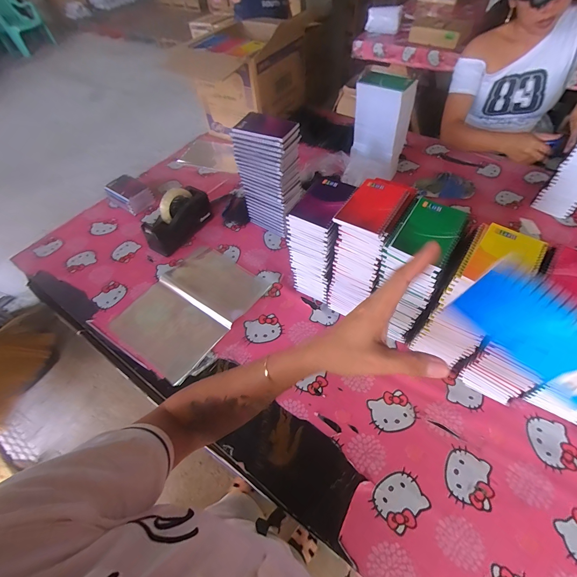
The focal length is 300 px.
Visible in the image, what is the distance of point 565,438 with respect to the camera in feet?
1.75

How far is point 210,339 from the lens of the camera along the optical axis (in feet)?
2.29

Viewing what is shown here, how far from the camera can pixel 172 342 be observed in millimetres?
727

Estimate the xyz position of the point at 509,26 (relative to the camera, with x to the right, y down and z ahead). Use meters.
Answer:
(0.745, -0.881, 1.012)

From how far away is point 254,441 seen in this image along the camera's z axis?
0.57 m

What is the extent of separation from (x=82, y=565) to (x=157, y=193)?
1.01 meters

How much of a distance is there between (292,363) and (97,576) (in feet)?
0.70

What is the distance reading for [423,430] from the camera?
1.826ft

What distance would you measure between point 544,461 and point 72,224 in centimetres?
131.0

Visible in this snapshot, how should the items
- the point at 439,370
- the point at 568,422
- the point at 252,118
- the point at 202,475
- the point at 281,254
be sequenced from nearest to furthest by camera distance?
1. the point at 439,370
2. the point at 568,422
3. the point at 252,118
4. the point at 281,254
5. the point at 202,475

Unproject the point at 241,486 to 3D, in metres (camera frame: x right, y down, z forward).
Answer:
(-0.191, 0.813, 1.236)

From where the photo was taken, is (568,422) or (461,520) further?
(568,422)

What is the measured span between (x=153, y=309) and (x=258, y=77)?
817 mm

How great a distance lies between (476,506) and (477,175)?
95.0 centimetres

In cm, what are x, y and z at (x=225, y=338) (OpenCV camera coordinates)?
(-14.5, 11.5, 68.7)

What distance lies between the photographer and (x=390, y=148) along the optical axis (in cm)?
89.7

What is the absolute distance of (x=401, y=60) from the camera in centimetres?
192.9

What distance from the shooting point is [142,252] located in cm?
87.5

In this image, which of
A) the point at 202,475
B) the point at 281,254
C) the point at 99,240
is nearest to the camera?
the point at 281,254

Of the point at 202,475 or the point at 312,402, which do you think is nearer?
the point at 312,402

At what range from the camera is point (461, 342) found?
1.779 ft

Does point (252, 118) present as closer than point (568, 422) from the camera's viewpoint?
No

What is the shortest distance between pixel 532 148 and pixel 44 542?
3.970 feet
